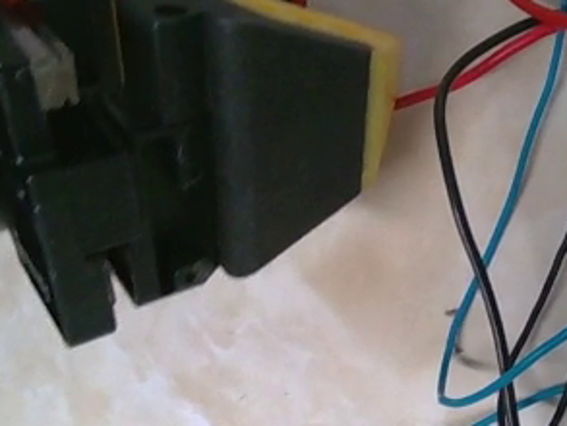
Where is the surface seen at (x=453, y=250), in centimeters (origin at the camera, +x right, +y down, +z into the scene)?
(4.3, 0.9, 18.8)

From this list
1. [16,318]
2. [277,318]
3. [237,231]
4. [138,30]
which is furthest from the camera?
[16,318]

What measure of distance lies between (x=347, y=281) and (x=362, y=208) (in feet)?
0.067

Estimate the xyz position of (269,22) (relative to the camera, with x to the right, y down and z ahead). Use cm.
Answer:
(-0.2, -3.5, 14.7)

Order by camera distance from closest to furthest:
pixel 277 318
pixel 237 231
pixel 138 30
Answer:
1. pixel 138 30
2. pixel 237 231
3. pixel 277 318

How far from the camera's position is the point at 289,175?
165 mm

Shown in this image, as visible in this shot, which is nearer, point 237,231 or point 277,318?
point 237,231

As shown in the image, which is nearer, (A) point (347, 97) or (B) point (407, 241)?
(A) point (347, 97)

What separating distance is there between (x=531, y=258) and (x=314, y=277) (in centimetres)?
6.5

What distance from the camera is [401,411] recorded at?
7.46 inches

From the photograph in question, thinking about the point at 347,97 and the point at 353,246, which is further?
the point at 353,246

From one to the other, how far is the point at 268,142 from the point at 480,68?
0.067 metres

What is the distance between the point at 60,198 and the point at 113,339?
0.442 ft

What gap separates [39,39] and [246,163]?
1.66 inches

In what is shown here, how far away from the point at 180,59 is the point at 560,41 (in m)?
0.091

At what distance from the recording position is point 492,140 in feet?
0.612

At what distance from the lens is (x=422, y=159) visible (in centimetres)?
19.9

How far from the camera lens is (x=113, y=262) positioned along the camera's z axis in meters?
0.164

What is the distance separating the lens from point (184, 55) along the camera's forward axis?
0.145 metres

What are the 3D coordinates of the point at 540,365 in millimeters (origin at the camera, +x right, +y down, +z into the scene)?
(59, 35, 168)

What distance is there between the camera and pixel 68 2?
15.0 centimetres

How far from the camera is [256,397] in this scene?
22.1 cm

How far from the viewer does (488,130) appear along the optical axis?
18.8cm
